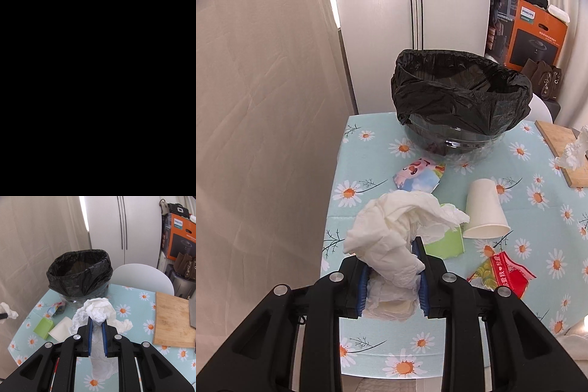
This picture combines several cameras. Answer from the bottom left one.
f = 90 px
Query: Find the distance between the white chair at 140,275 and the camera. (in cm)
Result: 48.0 centimetres, roughly.
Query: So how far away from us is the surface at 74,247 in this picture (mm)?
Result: Roughly 950 millimetres from the viewpoint.
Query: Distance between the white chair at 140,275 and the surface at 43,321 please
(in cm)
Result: Around 53.9 centimetres.
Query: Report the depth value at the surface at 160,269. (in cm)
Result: 99.5 centimetres.
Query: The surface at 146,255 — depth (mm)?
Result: That's 1069 millimetres.
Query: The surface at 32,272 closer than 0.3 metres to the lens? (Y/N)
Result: N
